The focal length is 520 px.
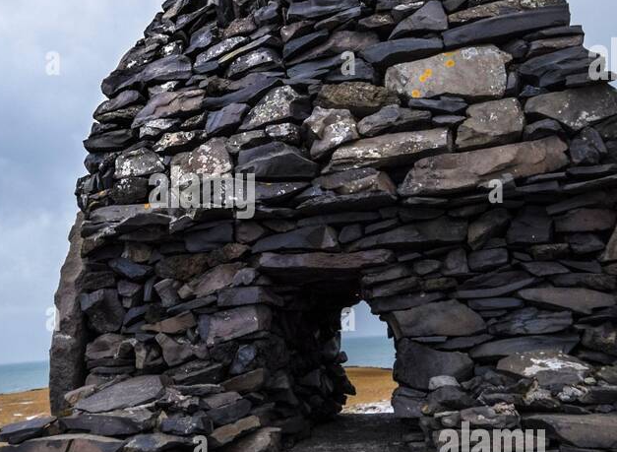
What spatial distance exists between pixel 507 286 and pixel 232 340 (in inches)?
119

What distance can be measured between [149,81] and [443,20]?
3891mm

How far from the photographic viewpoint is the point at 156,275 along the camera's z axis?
6543mm

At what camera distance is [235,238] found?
6.40 m

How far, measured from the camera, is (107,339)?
20.8 feet

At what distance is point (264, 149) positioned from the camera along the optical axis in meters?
6.29

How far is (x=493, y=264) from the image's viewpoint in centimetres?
605

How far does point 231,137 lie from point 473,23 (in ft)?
9.92

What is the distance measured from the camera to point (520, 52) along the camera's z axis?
21.0ft

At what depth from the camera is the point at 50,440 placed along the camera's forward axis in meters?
4.75

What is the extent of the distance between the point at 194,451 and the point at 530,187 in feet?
14.2

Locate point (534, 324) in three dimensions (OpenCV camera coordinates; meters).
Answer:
(2.20, 1.00, 5.87)

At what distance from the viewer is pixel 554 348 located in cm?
575

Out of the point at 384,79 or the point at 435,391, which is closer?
the point at 435,391

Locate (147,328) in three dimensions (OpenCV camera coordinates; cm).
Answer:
(-208, 131, 638)

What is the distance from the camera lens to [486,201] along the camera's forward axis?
19.9ft

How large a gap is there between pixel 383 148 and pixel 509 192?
1333 mm

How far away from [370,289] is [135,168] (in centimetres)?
340

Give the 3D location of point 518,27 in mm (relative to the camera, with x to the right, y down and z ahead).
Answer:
(2207, -2186, 6425)
